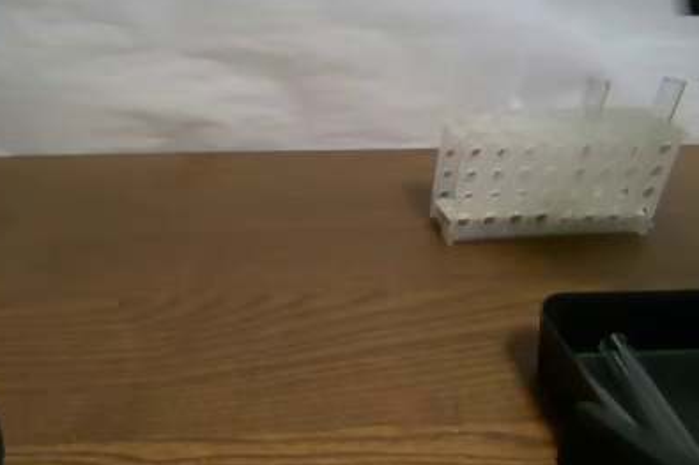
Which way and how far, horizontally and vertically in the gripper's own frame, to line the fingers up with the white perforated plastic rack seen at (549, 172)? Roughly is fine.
190 mm right, 88 mm down
